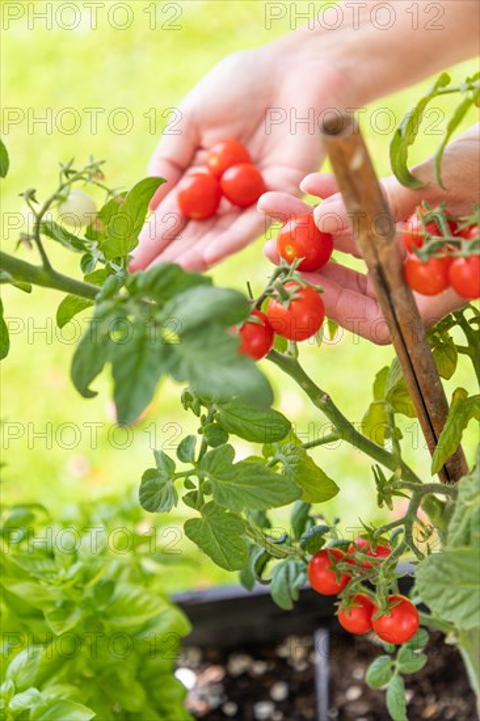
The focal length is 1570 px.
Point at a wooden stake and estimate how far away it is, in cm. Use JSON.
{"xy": [390, 279], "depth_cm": 74.1}
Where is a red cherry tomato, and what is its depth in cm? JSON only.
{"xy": [297, 313], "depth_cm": 78.0}
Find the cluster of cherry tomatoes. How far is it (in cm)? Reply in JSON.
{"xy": [291, 295], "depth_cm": 77.2}
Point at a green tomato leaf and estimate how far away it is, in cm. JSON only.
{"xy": [411, 136], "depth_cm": 77.0}
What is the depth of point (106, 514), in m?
1.169
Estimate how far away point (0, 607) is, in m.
1.088
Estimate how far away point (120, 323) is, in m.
0.702
